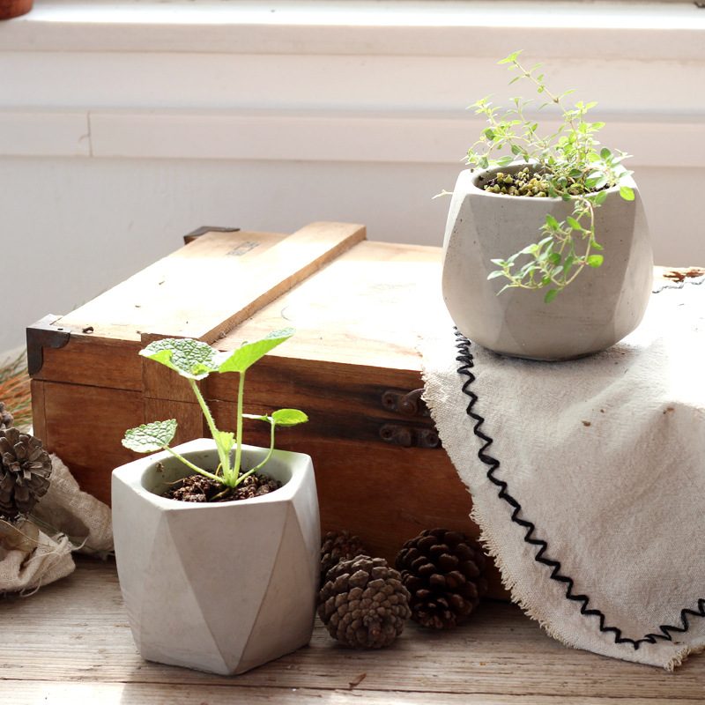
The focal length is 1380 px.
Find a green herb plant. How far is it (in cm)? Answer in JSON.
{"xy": [551, 178], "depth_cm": 67.3}
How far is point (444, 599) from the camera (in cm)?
70.4
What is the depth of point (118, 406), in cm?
77.2
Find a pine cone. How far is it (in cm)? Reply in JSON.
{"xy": [442, 577], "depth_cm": 70.5}
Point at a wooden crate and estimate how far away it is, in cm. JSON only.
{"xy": [306, 371], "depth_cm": 72.8}
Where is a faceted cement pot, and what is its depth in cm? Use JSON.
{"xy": [218, 562], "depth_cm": 64.1}
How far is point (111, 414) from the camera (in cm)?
77.6
